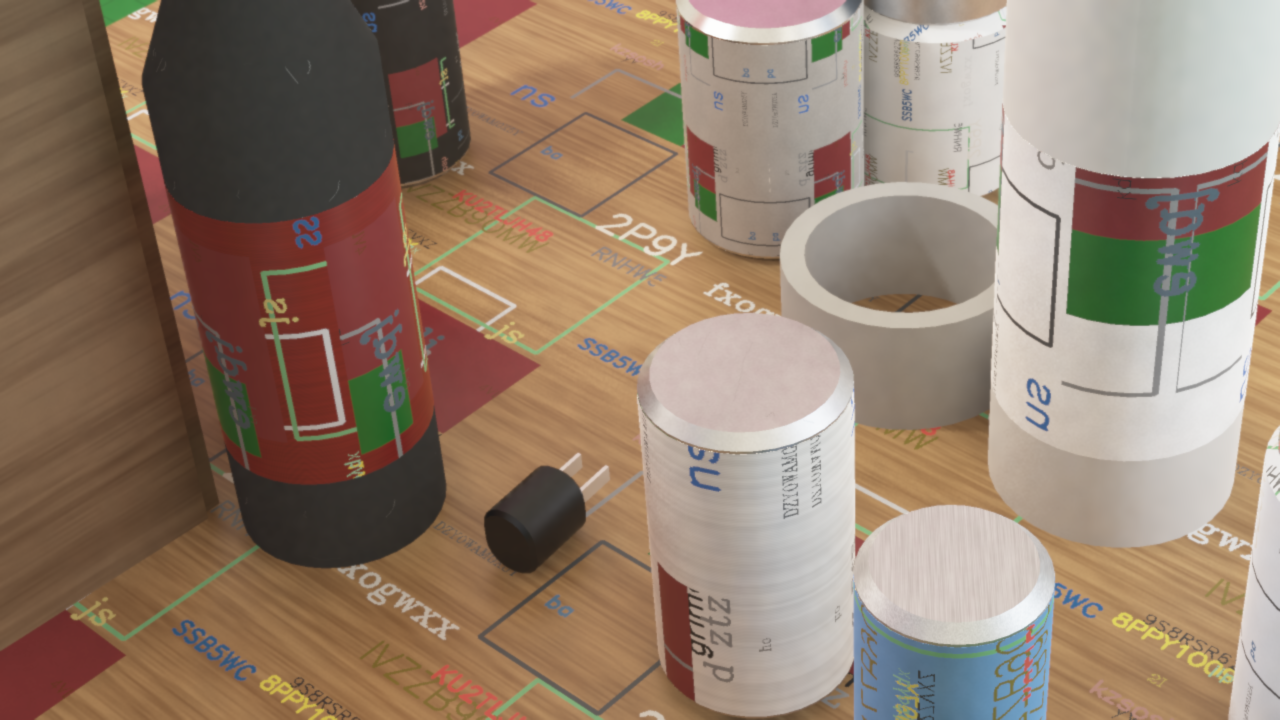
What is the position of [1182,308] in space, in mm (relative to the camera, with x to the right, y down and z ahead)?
(174, -17, 730)

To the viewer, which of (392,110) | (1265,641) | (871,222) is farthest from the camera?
(392,110)

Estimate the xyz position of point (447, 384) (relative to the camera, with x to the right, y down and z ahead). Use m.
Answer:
(-0.075, 0.010, 0.890)

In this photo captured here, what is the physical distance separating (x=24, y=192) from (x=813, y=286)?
289 mm

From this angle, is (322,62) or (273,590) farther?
(273,590)

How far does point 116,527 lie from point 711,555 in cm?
23.4

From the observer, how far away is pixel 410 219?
98.1 centimetres

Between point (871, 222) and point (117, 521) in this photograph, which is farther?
point (871, 222)

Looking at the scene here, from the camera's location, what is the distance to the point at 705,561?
69.8 centimetres

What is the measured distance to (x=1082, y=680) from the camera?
0.746 m

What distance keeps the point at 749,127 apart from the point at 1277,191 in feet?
0.767

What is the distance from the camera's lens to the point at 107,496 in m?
0.795

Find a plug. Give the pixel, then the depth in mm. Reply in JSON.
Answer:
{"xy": [540, 515], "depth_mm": 790}

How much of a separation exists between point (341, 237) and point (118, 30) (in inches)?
17.61

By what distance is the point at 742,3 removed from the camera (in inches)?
34.98

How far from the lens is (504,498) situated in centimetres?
79.6

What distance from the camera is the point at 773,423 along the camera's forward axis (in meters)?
0.669

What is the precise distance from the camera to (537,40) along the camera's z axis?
3.589 ft
